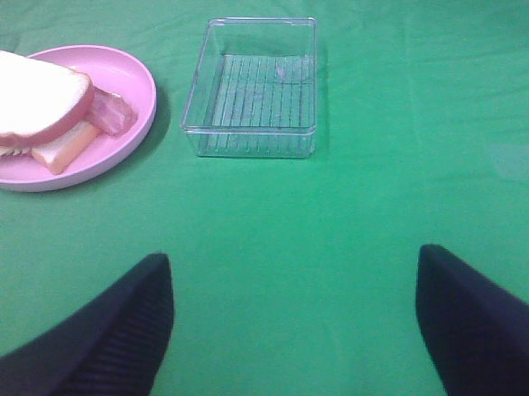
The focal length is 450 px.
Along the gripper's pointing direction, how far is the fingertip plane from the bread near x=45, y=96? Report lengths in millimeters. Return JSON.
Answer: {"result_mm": 343}
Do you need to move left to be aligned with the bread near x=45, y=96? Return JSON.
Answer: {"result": true}
